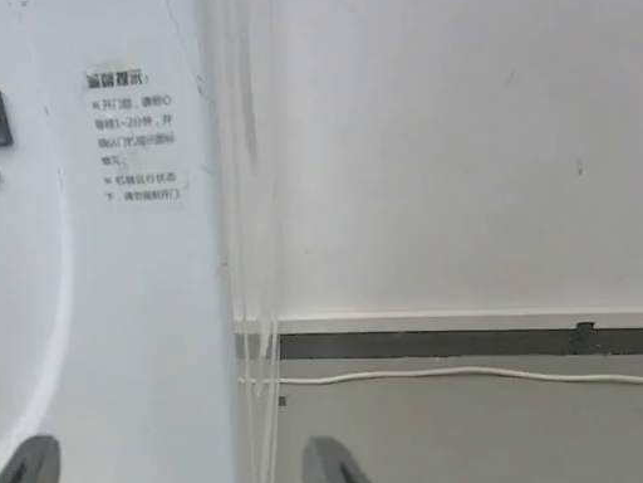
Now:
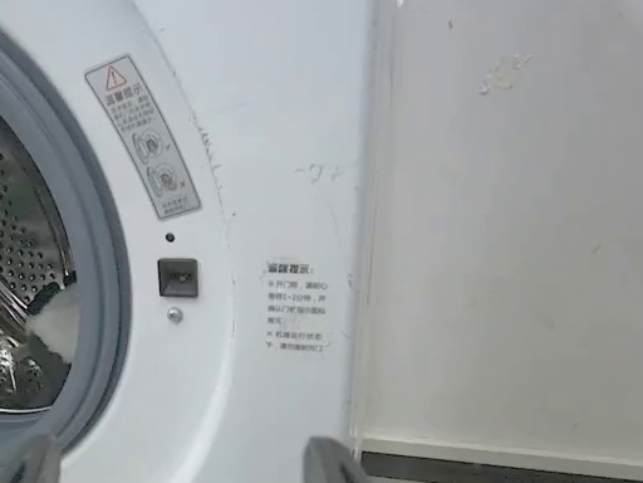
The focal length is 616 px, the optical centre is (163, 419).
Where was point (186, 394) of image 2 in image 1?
[28, 282]
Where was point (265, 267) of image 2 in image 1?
[84, 81]
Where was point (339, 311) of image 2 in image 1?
[193, 135]
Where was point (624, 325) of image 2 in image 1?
[541, 162]
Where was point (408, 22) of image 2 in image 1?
out of view
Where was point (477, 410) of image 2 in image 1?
[395, 275]
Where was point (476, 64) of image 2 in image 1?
out of view
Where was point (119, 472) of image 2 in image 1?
out of view
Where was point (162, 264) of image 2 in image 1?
out of view
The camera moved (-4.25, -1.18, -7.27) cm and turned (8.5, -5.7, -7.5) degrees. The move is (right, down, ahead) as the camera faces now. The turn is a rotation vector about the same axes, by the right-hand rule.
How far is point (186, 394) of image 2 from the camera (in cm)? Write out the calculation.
Match in image 1: (28, 282)
Lens distortion: small
Without the rotation = (28, 282) rotated by (-8.5, 5.7, 7.5) degrees = (106, 365)
Parallax in x = 106 - 186 = -80 px
Pixels from centre = 106 - 163 = -57 px
Depth = (focal length * move right - pixels from centre * move ahead) / parallax = (616 * (-4.25) - (-57) * (-7.27)) / (-80) = (-2618 - 414.39) / (-80) = -3032.39 / (-80) = 37.9 cm
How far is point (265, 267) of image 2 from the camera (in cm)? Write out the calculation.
Match in image 1: (84, 81)
Lens distortion: small
Without the rotation = (84, 81) rotated by (-8.5, 5.7, 7.5) degrees = (185, 190)
Parallax in x = 185 - 265 = -80 px
Pixels from centre = 185 - 163 = 22 px
Depth = (focal length * move right - pixels from centre * move ahead) / parallax = (616 * (-4.25) - 22 * (-7.27)) / (-80) = (-2618 - (-159.94)) / (-80) = -2458.06 / (-80) = 30.7 cm
